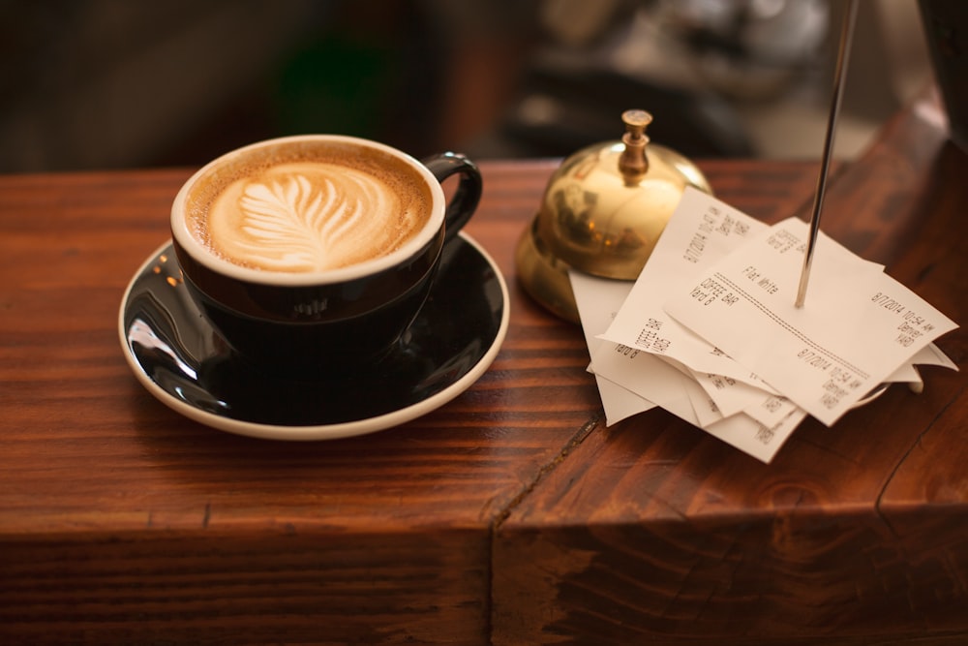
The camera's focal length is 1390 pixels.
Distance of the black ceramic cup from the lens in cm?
Roughly 49.6 cm.
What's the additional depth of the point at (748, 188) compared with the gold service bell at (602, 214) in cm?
Roughly 11.4 cm.
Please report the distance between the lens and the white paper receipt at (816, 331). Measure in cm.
Roughly 52.5 cm.
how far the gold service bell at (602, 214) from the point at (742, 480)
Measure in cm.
Roughly 12.7 cm.
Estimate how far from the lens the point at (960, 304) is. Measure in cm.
Roughly 58.9 cm.
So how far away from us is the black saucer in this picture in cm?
Roughly 51.9 cm.
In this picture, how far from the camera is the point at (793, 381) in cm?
Roughly 50.9 cm.
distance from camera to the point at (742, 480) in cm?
Roughly 50.5 cm.
